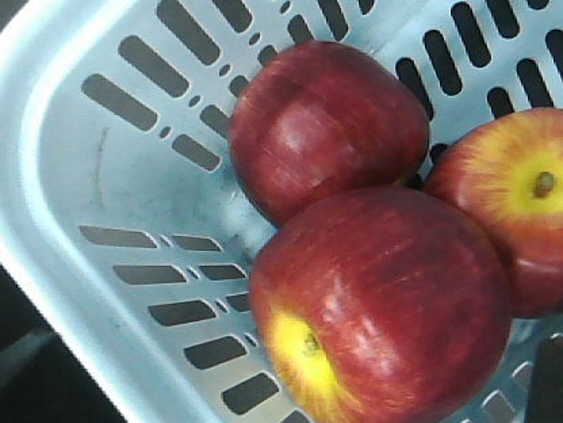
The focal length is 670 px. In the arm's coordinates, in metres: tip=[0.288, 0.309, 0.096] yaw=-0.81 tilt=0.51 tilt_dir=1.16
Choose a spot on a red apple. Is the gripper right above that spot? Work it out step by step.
Red apple: pixel (324, 124)
Where the gripper would land: (362, 346)
Gap right in the picture ≈ -0.020 m
Gap up in the picture ≈ 0.077 m
Picture right, in the arm's axes = (cos(yaw), sin(yaw)) = (cos(-0.81), sin(-0.81)) = (0.689, -0.724)
Picture up, in the arm's axes = (-sin(yaw), cos(yaw)) = (0.724, 0.689)
Move = gap right × picture right + gap up × picture up = -0.020 × (0.689, -0.724) + 0.077 × (0.724, 0.689) = (0.042, 0.068) m
Target = tip + move = (0.288, 0.309) + (0.042, 0.068) = (0.330, 0.377) m
Length of the move = √(0.042² + 0.068²) = 0.080 m
Lined up (within 0.02 m)? 0.080 ≥ 0.02, so no
